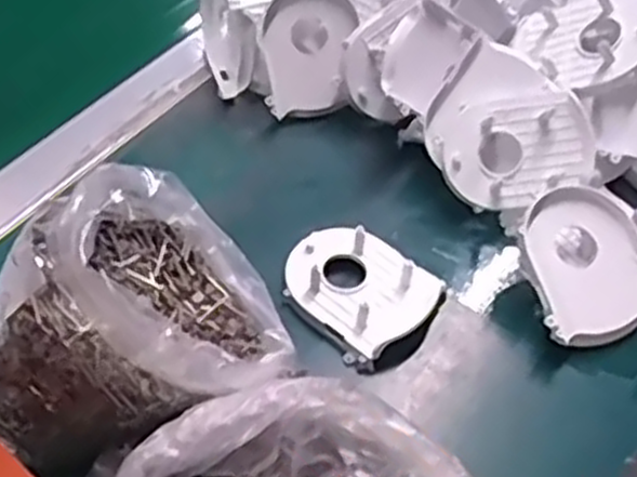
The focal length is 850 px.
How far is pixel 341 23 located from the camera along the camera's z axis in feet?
1.752

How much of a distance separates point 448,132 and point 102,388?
0.250 m

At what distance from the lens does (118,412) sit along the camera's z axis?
0.365 meters

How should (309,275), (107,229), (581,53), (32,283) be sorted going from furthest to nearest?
1. (581,53)
2. (309,275)
3. (107,229)
4. (32,283)

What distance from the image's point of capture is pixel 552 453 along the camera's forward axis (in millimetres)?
420

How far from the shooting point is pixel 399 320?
44.3cm

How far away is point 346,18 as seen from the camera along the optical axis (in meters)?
0.533

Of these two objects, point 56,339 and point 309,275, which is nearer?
point 56,339

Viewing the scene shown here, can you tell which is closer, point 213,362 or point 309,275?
point 213,362

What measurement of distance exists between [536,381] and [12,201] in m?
0.317

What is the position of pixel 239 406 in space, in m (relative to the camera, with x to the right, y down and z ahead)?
(-0.033, 0.071, 0.356)

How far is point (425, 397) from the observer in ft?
1.399

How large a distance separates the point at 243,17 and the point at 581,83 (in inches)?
8.05

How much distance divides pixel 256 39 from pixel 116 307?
0.781ft

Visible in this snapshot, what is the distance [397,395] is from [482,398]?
0.146ft

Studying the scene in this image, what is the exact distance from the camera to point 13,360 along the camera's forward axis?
0.365 meters

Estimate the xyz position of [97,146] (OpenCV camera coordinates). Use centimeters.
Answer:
(-13.9, -5.8, 52.6)

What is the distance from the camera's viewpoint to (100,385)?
35.6cm

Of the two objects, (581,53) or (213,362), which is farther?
(581,53)

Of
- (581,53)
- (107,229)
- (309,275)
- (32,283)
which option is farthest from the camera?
(581,53)

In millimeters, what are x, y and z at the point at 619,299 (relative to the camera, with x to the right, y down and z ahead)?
(159, 32, 457)

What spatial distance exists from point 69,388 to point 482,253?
26.0 cm

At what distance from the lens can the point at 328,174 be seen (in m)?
0.542
